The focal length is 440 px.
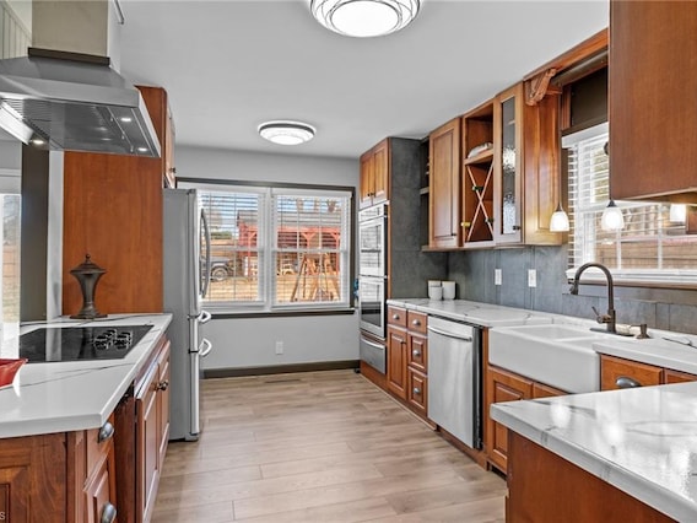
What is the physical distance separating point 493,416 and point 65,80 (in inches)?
74.2

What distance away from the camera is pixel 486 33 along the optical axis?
2.29 m

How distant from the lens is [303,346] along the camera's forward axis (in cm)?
492

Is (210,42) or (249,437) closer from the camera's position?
(210,42)

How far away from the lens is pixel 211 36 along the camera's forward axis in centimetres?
231

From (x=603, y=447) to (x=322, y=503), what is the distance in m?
1.85

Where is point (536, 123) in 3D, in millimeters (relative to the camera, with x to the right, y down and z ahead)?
(1214, -890, 2861)

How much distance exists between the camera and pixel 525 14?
82.9 inches

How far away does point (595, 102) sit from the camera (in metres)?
2.59

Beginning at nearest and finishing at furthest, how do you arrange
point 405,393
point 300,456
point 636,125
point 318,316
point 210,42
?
point 636,125 → point 210,42 → point 300,456 → point 405,393 → point 318,316

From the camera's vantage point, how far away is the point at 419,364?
3.51 meters

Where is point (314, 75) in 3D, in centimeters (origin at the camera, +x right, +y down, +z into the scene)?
(-21, -118, 280)

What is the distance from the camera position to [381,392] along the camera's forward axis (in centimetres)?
421

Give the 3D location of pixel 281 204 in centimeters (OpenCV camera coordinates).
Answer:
(-74, -63, 492)

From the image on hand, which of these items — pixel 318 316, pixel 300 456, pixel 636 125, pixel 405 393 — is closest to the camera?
pixel 636 125

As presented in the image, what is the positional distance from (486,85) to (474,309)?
1.56 meters

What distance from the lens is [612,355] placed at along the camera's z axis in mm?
1787

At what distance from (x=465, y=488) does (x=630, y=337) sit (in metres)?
1.18

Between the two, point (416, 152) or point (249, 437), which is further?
point (416, 152)

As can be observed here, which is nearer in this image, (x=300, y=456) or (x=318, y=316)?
(x=300, y=456)

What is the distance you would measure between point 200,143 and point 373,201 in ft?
6.04

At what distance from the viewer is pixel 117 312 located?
2.95 metres

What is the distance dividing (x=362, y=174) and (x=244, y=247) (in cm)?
153
